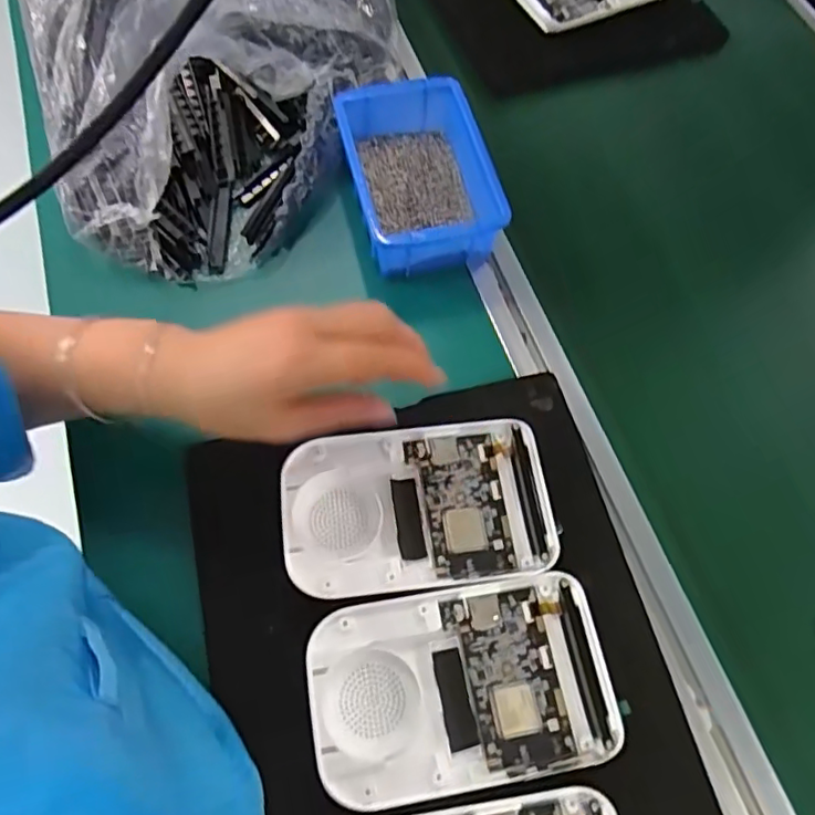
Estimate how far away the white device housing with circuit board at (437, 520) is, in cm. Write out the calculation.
Endpoints: (282, 527), (548, 491)
Real size ~ 15.9 cm
Size in pixels = sqrt((548 - 282)**2 + (527 - 491)**2) = 268 px
Focal length ~ 640 px
Distance = focal length * real size / size in pixels = 640 * 15.9 / 268 = 38.0 cm
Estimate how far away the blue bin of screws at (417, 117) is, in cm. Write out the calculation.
Endpoints: (400, 80), (452, 265)
Real size ~ 14.6 cm
Size in pixels = sqrt((452 - 400)**2 + (265 - 80)**2) = 192 px
Distance = focal length * real size / size in pixels = 640 * 14.6 / 192 = 48.7 cm
